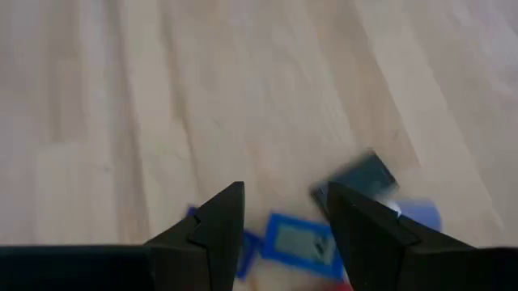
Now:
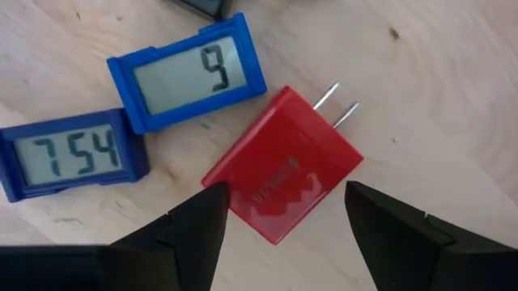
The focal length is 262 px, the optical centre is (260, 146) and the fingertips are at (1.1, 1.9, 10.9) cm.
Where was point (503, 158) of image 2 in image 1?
out of view
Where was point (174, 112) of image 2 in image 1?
[286, 254]
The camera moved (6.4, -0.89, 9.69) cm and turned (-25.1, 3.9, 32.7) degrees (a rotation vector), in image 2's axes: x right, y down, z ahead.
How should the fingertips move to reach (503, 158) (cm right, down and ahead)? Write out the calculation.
Same point in image 1: out of view, so can't triangulate
Estimated depth ≈ 13.4 cm
Right of the camera ≈ 12.6 cm
Down from the camera ≈ 0.7 cm
From the fingertips = (right, down, depth) - fingertips = (12.6, 0.7, 13.4) - (1.1, 1.9, 10.9) = (11.5, -1.2, 2.5) cm
Would closing now pinch that exact spot? no
